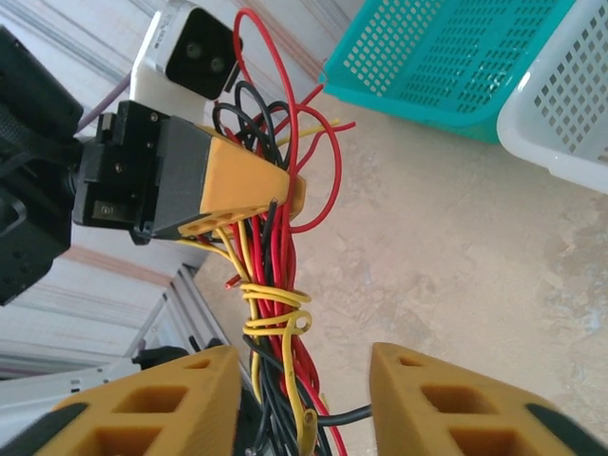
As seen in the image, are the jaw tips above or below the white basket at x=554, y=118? below
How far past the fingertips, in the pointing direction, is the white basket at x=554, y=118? 26.1 cm
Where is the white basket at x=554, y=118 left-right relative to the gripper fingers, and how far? 21.4 cm right
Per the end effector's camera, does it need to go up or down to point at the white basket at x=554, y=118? up
